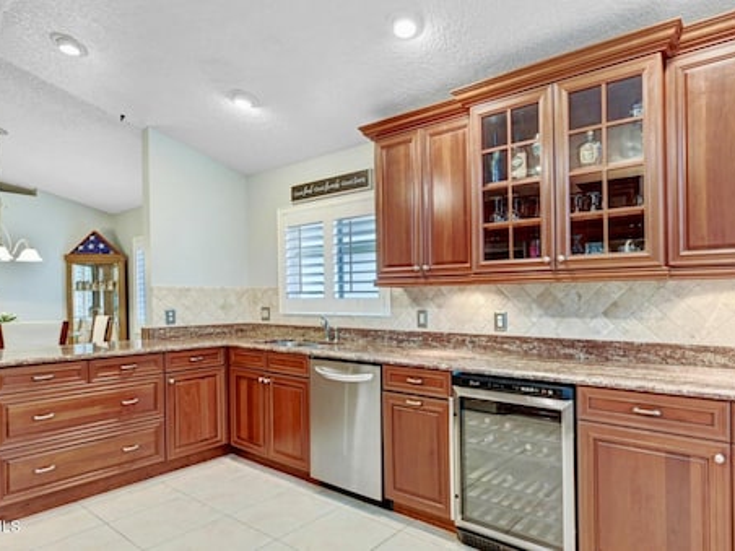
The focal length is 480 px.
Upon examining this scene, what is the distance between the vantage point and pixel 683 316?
2.37 meters

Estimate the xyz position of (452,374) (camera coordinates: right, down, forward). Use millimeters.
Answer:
(443, 514, 2498)

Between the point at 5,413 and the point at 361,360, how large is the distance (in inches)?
80.5

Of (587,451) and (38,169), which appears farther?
(38,169)

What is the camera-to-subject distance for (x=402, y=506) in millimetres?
2781

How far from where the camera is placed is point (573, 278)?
2.38 meters

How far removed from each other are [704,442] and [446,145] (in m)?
1.96

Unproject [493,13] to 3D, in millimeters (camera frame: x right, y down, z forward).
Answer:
(618, -1281, 2361)

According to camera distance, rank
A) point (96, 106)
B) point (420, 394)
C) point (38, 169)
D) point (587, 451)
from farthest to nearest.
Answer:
1. point (38, 169)
2. point (96, 106)
3. point (420, 394)
4. point (587, 451)

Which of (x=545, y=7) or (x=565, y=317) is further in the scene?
(x=565, y=317)

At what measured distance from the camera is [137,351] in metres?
3.27

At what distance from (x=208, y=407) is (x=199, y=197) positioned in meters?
1.83

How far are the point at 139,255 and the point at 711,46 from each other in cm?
657

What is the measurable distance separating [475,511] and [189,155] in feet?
11.7

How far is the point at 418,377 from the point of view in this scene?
2.65 meters

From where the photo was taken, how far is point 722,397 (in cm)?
177

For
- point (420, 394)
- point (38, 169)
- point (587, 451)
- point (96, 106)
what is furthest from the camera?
point (38, 169)

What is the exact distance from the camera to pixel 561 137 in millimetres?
2373

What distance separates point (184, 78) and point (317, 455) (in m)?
2.66

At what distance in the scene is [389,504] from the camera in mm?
2853

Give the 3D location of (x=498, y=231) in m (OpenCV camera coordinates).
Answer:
(0.73, -0.24, 2.67)

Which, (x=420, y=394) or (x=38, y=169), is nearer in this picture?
(x=420, y=394)

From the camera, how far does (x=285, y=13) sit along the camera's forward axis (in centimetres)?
256
